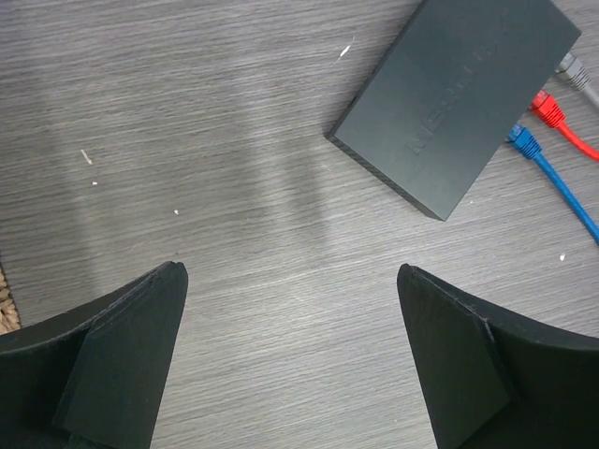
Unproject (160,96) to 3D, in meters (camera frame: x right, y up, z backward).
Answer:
(-0.092, 0.085, -0.240)

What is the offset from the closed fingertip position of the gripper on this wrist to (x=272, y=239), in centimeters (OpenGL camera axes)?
(-1.6, 0.9, -11.5)

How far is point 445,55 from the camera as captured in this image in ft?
0.775

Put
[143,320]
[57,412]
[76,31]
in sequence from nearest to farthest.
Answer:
[57,412] → [143,320] → [76,31]

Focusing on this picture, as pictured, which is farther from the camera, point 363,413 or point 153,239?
point 363,413

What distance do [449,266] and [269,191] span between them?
152 millimetres

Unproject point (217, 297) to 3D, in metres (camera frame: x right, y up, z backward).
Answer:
(-0.060, -0.052, -0.265)

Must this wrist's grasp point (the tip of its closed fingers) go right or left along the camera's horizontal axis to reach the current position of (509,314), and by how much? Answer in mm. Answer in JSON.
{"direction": "right", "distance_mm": 56}

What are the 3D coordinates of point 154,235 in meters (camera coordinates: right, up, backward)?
(-0.100, -0.006, -0.253)

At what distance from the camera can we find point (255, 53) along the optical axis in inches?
9.60

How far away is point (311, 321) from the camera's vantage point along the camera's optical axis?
277 millimetres

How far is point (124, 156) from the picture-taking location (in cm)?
24.3

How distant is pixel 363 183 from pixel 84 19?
21.0cm

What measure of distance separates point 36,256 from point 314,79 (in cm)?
22.3

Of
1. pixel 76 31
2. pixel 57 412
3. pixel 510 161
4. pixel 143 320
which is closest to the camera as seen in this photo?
pixel 57 412

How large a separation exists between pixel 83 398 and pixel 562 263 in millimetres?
342

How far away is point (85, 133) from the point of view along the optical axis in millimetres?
237

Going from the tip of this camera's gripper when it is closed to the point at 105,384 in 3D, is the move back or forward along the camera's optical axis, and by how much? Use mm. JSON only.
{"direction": "back", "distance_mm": 64}

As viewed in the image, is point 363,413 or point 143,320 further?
point 363,413

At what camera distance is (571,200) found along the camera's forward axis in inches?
11.11

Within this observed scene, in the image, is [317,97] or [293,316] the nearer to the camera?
[317,97]

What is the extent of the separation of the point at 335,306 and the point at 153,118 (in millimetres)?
185

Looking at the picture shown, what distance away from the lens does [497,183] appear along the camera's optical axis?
28.1 centimetres

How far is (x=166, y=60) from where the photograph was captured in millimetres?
237

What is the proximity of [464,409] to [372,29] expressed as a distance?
242 millimetres

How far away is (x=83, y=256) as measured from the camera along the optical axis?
24.8 centimetres

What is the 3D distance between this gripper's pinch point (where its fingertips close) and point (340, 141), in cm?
11.8
